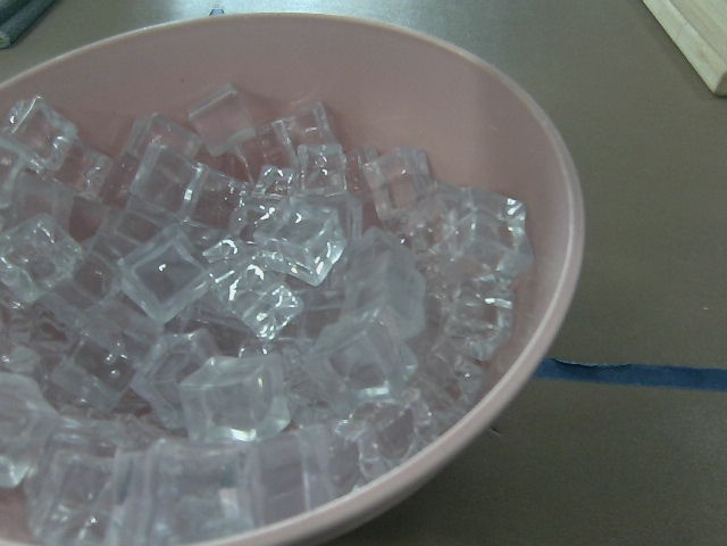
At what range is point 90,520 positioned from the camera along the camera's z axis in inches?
4.39

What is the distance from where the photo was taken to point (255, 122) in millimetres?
231

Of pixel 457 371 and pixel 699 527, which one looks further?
pixel 699 527

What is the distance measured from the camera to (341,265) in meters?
0.19

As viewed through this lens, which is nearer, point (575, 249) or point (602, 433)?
point (575, 249)

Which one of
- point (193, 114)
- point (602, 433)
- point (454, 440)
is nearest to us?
point (454, 440)

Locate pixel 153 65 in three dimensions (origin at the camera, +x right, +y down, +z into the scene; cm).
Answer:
(-8.5, -8.5, 21.3)

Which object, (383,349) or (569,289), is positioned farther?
(383,349)

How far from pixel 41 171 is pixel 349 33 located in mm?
125

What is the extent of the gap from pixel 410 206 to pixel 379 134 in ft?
0.13

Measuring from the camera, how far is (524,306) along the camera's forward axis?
15.4cm

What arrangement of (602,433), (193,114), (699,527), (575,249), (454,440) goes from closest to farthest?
1. (454,440)
2. (575,249)
3. (699,527)
4. (602,433)
5. (193,114)

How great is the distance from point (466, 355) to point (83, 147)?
15.9 cm

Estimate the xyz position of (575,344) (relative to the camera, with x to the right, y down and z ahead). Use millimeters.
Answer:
(89, 29, 224)

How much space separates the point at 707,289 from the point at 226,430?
0.711 feet

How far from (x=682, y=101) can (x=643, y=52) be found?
6.1 centimetres

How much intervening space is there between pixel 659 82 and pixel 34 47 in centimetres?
46.3

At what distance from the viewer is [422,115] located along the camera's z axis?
8.22 inches

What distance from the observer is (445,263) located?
175mm

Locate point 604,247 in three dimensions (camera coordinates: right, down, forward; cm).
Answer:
(11.7, -1.4, 25.8)

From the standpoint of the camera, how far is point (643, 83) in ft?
1.14

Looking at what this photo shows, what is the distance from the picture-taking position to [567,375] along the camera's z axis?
0.21m

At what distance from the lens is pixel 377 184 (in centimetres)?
21.6
